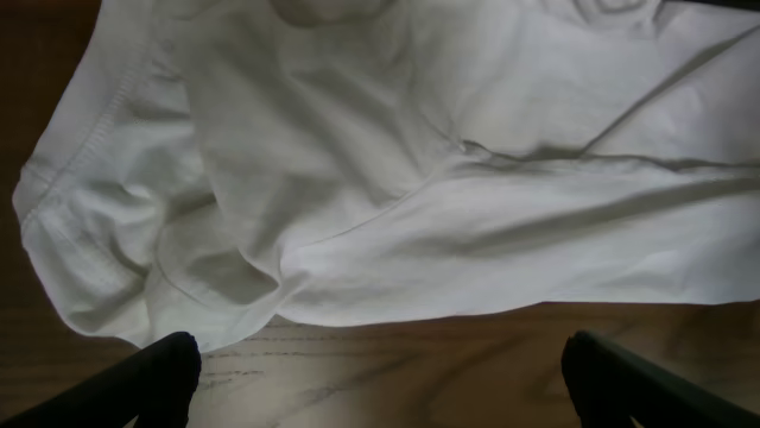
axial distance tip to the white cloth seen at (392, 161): 14.7 centimetres
